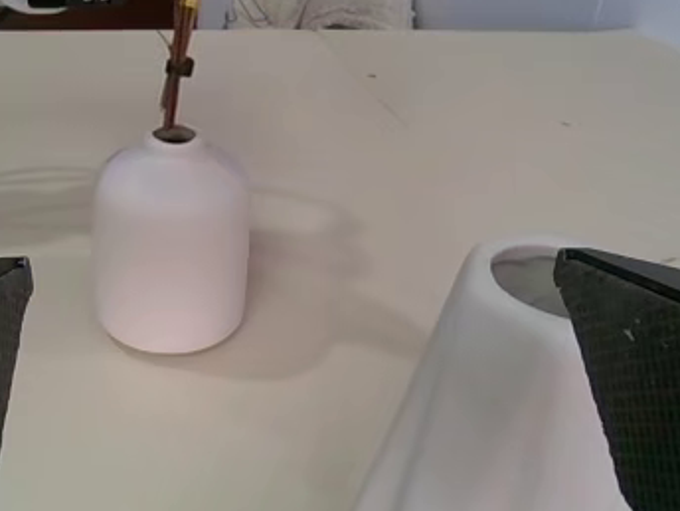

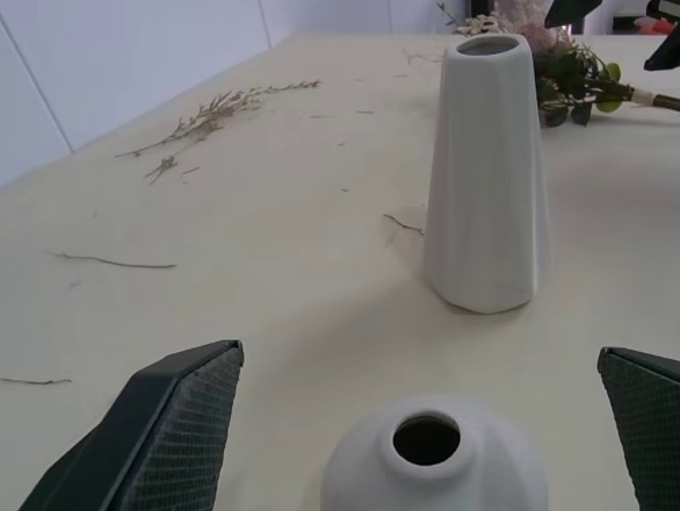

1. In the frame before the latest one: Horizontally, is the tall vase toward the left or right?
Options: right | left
left
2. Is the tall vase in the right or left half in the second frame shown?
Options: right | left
right
